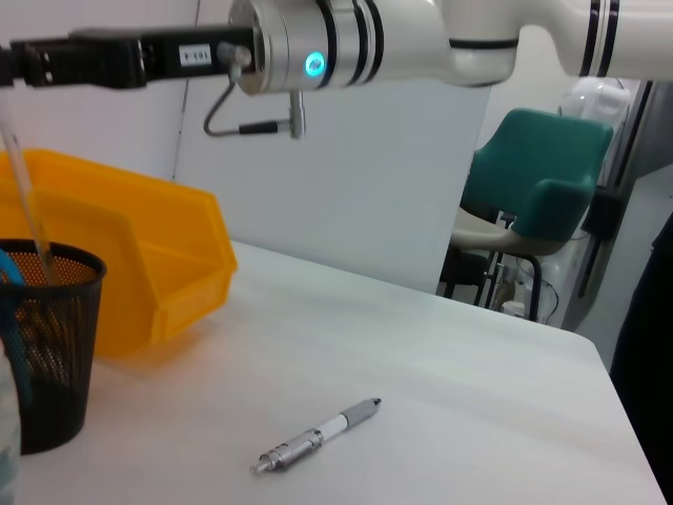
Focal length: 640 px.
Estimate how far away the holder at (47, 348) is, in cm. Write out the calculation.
Real span ~ 12.5 cm
Opposite edges: (53, 243), (53, 448)
Span in the image = 448 - 243 = 205 px
Depth = focal length * real span / span in the image = 640 * 12.5 / 205 = 39.0 cm
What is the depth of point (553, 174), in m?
1.668
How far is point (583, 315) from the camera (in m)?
2.052
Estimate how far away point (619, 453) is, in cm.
52.6
